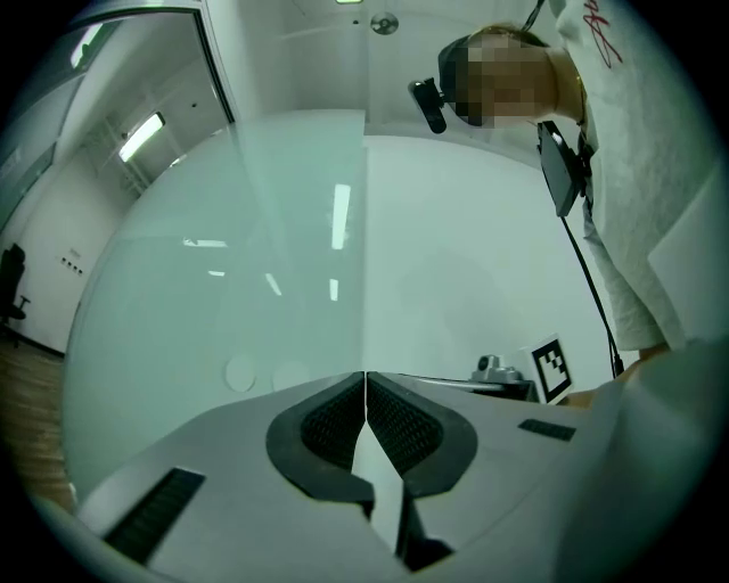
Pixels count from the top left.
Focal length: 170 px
pixel (414, 367) camera range - 15 in
pixel (287, 330) camera depth - 16 in
real distance pixel (215, 253) to pixel (277, 148) - 35 in
pixel (277, 148) depth from viewpoint - 35 in
which nearer pixel (444, 223) vs pixel (220, 329) - pixel (220, 329)
camera-to-pixel (289, 147) distance - 35 in
